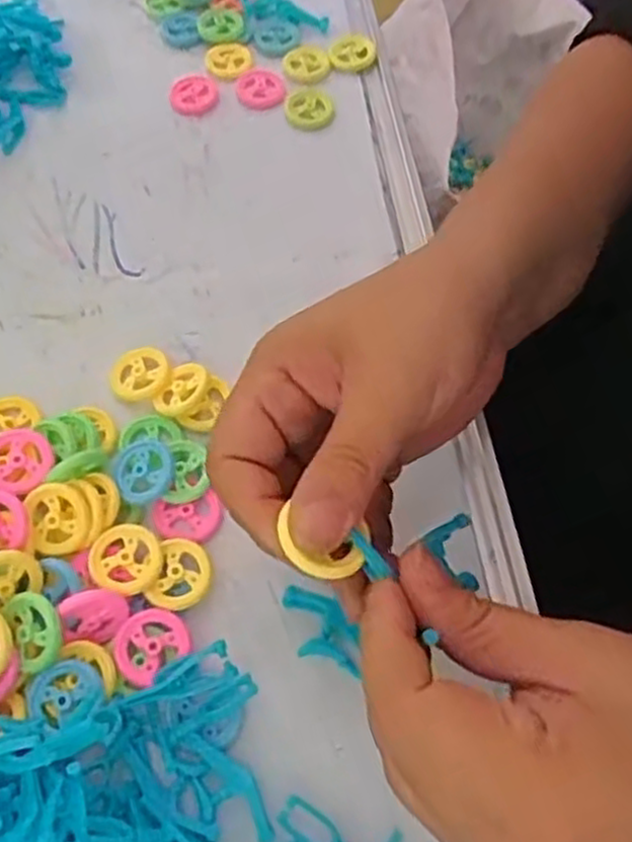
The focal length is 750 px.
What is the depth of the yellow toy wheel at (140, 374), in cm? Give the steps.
Opposite edges: (110, 374), (170, 373)
Physical size ≈ 2.9 cm
Size in the image = √((170 - 110)² + (374 - 373)²) = 60 px
Distance from the camera = focal length × physical size / size in the image = 750 × 2.9 / 60 = 36.2 cm
